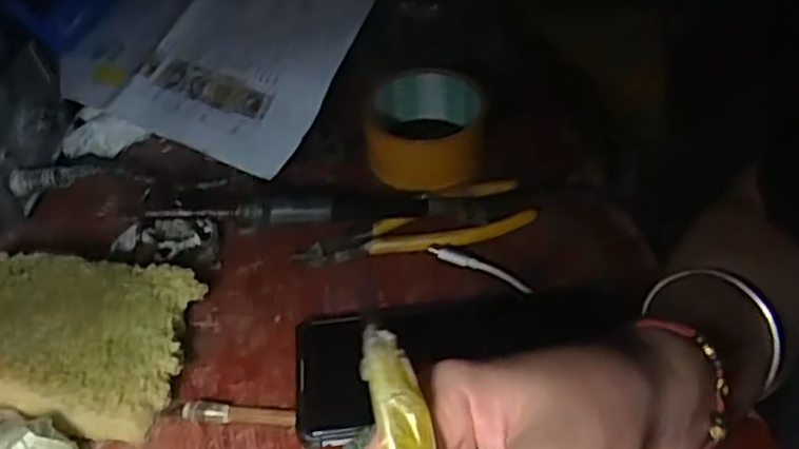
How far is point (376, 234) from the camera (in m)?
0.47
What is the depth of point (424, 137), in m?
0.51
